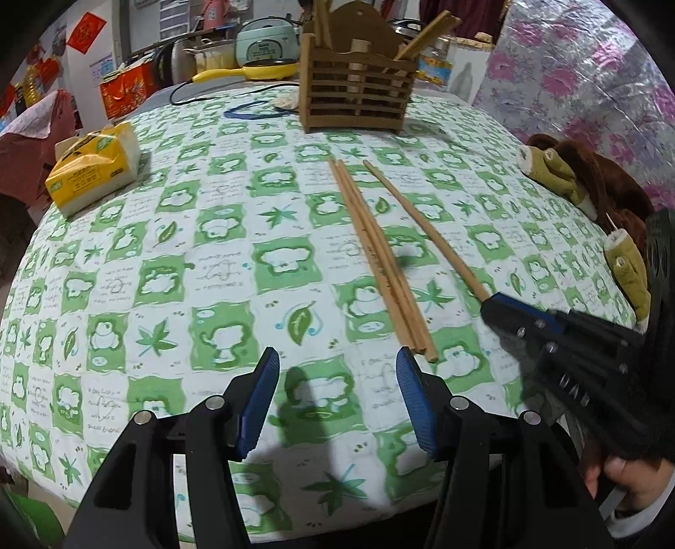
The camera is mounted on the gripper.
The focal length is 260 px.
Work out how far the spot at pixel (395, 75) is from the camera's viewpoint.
around 9.7 in

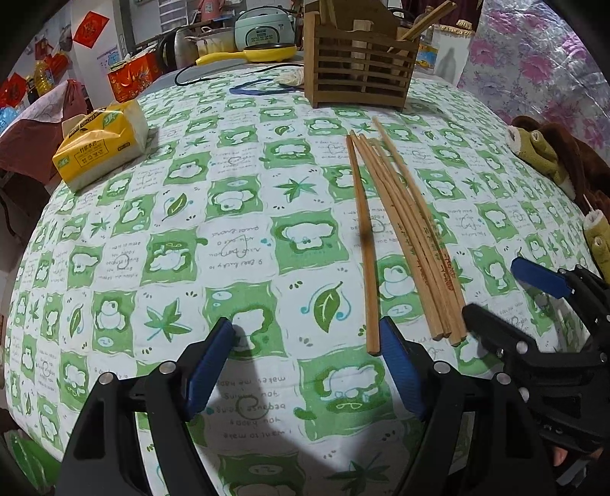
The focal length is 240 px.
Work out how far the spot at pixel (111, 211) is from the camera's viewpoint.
around 6.3 in

